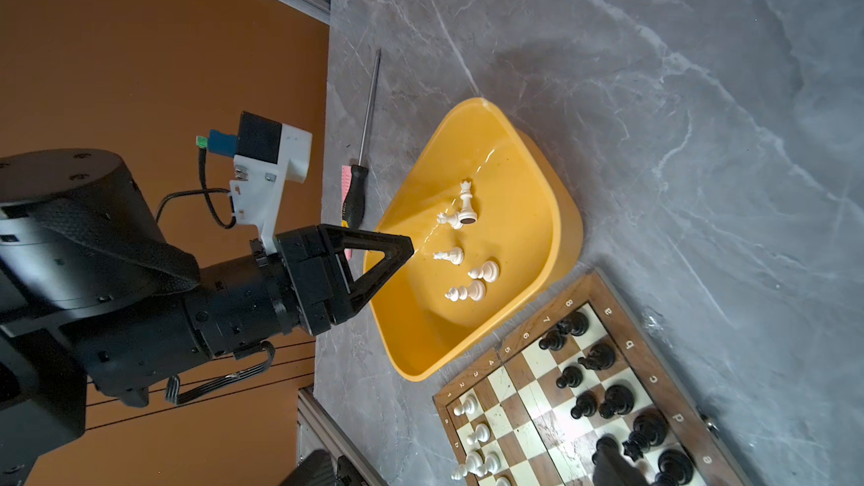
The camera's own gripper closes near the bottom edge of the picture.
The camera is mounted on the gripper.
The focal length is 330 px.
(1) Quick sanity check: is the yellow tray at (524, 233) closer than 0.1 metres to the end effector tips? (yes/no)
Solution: No.
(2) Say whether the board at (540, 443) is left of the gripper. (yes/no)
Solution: No.
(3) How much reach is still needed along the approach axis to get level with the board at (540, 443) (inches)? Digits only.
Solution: 5.4
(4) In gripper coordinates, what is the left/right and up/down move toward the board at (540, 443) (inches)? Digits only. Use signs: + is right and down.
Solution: 2.8, 6.5
